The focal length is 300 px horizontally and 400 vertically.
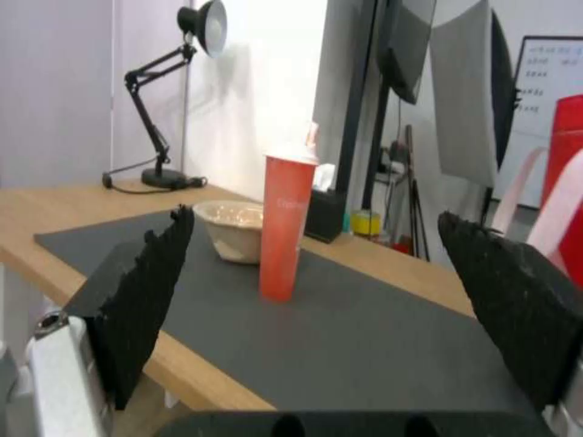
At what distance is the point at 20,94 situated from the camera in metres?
1.003

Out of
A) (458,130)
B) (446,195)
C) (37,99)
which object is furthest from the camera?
(446,195)

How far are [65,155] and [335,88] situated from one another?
105.9 centimetres

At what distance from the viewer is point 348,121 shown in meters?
1.015

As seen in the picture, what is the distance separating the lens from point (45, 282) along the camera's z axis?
0.439 metres

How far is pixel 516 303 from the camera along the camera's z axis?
0.086 metres

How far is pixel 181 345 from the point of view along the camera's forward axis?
39.0 cm

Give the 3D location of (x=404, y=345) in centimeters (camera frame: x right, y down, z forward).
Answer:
(18.2, 15.6, 47.9)

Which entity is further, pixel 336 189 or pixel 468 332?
pixel 336 189

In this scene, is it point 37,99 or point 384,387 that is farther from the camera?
point 37,99

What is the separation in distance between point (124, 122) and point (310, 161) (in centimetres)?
113.3

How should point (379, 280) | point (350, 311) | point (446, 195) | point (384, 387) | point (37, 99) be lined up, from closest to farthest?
1. point (384, 387)
2. point (350, 311)
3. point (379, 280)
4. point (37, 99)
5. point (446, 195)

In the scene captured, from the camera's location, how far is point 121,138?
4.189 feet

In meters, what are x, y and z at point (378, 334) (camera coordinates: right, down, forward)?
(0.144, 0.147, 0.493)

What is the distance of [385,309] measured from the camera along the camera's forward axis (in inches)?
22.32

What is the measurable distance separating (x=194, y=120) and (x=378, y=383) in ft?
3.310

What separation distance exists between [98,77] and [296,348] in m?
1.254

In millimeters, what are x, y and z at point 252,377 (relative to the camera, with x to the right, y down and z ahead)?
(-49, 150, 370)

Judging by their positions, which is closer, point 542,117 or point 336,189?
point 336,189

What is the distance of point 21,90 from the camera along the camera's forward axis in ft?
3.289

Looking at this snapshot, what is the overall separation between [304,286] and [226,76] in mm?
726

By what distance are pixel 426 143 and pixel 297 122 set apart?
224.7 centimetres

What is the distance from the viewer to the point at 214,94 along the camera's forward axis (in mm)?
1095
